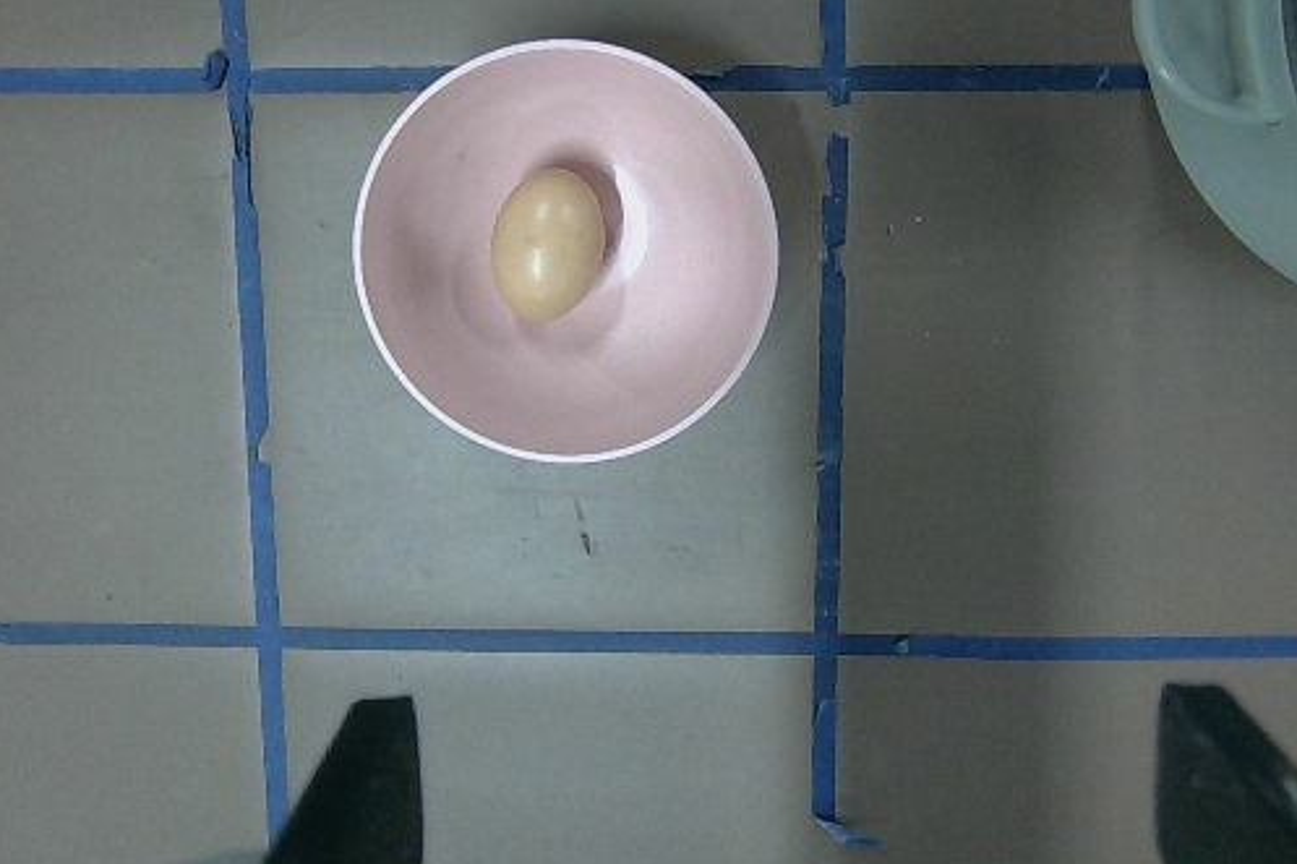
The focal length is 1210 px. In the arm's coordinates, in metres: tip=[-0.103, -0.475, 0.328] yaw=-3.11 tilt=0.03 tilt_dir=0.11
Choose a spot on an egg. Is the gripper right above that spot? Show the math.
Egg: pixel (549, 233)
Spot straight below the gripper: (746, 371)
Gap right in the picture: about -0.072 m
Gap up in the picture: about 0.047 m
Picture right, in the arm's axes = (cos(yaw), sin(yaw)) = (cos(-3.11), sin(-3.11)) = (-1.000, -0.032)
Picture up, in the arm's axes = (-sin(yaw), cos(yaw)) = (0.032, -1.000)
Move = gap right * picture right + gap up * picture up = -0.072 * (-1.000, -0.032) + 0.047 * (0.032, -1.000) = (0.074, -0.045) m
New position = tip + move = (-0.103, -0.475) + (0.074, -0.045) = (-0.029, -0.520) m
Distance to move = sqrt(0.074^2 + (-0.045)^2) = 0.087 m
Lined up (within 0.02 m)? 0.087 >= 0.02, so no
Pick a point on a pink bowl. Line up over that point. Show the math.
Pink bowl: pixel (593, 385)
Spot straight below the gripper: (746, 371)
Gap right in the picture: about -0.058 m
Gap up in the picture: about -0.012 m
Picture right, in the arm's axes = (cos(yaw), sin(yaw)) = (cos(-3.11), sin(-3.11)) = (-1.000, -0.032)
Picture up, in the arm's axes = (-sin(yaw), cos(yaw)) = (0.032, -1.000)
Move = gap right * picture right + gap up * picture up = -0.058 * (-1.000, -0.032) + (-0.012) * (0.032, -1.000) = (0.058, 0.014) m
New position = tip + move = (-0.103, -0.475) + (0.058, 0.014) = (-0.045, -0.461) m
Distance to move = sqrt(0.058^2 + 0.014^2) = 0.060 m
Lined up before the move (within 0.02 m)? 0.060 >= 0.02, so no
